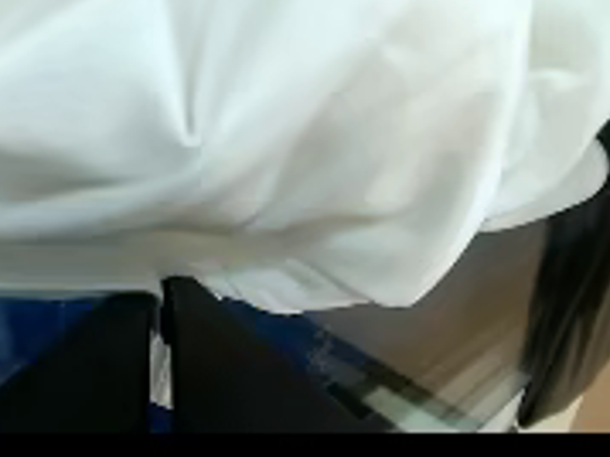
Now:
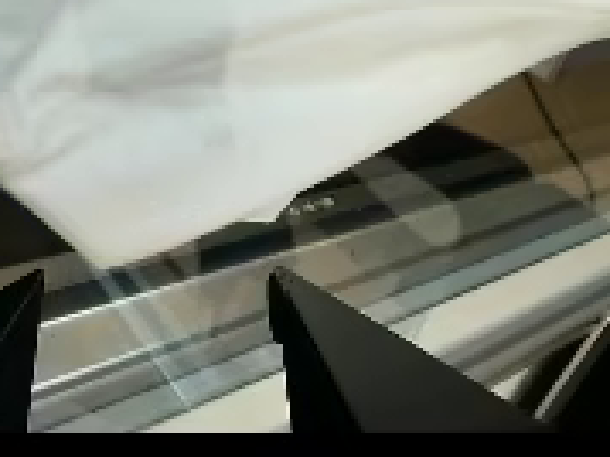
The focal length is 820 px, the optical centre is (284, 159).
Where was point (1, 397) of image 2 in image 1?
on the gripper
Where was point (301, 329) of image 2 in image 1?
on the gripper
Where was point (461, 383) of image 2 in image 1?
on the gripper
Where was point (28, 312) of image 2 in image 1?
on the gripper
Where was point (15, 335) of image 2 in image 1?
on the gripper
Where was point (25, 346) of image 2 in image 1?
on the gripper
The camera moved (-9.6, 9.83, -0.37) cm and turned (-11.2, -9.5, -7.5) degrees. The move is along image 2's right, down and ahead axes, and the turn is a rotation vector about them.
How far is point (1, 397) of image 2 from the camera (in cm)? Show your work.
In image 1: it moves with the camera, so can't triangulate
Depth ≈ 13.1 cm
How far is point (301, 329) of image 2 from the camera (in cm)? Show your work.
In image 1: it moves with the camera, so can't triangulate
Depth ≈ 13.9 cm
